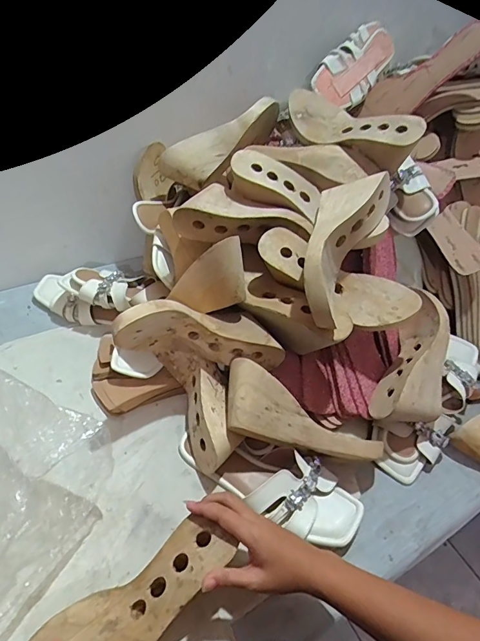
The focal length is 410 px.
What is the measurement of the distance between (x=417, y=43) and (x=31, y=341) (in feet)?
2.858

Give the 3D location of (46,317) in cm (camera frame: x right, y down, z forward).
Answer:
(-33.3, -0.5, 70.7)

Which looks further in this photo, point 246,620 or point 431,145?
point 431,145

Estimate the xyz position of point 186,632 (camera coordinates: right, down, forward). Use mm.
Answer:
(-55, 319, 420)

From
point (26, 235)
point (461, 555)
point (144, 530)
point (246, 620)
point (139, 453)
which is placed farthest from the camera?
point (461, 555)

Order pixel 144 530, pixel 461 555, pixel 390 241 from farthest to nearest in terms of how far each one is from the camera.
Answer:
pixel 461 555
pixel 390 241
pixel 144 530

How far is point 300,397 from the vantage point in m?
0.594

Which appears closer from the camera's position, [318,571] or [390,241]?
[318,571]

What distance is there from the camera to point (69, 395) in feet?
1.999

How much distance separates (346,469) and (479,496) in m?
0.187

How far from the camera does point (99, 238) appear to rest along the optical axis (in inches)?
30.21

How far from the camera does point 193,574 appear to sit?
0.405 m

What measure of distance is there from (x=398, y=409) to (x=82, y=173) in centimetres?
61.9

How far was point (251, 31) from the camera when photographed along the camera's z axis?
2.098 ft

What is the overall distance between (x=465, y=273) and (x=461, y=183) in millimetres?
174

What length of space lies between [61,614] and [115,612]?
5.1cm

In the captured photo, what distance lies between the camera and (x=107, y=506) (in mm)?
506

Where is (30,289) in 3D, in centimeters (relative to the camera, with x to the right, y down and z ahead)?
(-37.9, -5.6, 74.1)

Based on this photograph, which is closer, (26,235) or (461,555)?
(26,235)

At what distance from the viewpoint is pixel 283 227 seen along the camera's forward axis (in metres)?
0.571

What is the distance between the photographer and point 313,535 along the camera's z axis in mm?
489

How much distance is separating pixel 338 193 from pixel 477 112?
308 mm

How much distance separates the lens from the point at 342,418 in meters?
0.593
